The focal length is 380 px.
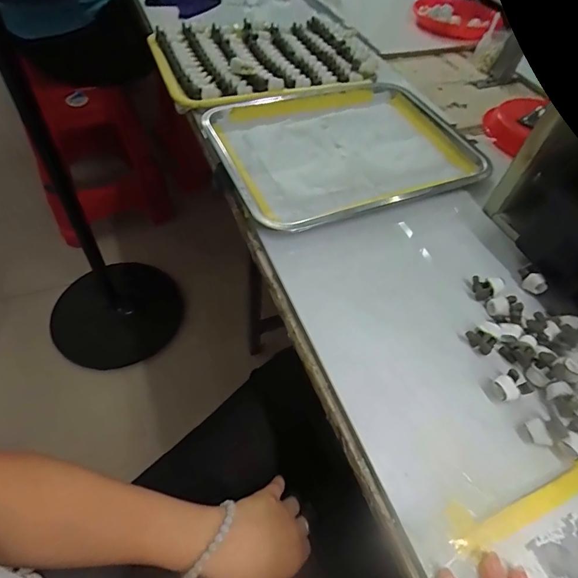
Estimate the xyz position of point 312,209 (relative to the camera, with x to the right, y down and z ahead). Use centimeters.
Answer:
(2.9, -9.8, 47.2)

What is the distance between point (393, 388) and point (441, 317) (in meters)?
0.098

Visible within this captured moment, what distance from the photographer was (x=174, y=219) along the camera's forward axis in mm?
1723

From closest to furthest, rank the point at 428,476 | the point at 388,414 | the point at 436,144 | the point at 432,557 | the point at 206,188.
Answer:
the point at 432,557, the point at 428,476, the point at 388,414, the point at 436,144, the point at 206,188

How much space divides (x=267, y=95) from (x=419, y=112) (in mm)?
242

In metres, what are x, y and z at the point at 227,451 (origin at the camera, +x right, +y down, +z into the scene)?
(-0.078, 0.207, 0.489)

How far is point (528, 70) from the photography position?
74.9cm

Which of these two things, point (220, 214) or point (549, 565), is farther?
point (220, 214)

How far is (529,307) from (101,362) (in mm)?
1223

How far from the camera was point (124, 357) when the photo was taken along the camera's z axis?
49.00 inches

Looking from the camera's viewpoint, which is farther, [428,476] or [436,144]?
[436,144]

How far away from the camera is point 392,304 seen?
40.1 cm

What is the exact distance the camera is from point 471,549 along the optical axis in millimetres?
269

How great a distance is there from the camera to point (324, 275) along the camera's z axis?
402mm

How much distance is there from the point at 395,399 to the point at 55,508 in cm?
28.4

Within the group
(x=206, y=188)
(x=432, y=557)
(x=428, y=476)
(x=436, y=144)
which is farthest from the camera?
(x=206, y=188)

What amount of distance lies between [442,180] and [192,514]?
0.477 metres

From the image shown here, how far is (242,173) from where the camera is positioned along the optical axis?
1.571 feet

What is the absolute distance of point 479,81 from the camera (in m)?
0.748

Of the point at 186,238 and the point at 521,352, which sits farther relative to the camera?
the point at 186,238

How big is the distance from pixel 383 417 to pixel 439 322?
0.121 metres

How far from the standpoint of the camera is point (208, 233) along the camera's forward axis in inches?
71.74

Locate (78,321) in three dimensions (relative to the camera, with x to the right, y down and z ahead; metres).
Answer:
(-0.689, 0.106, 1.253)
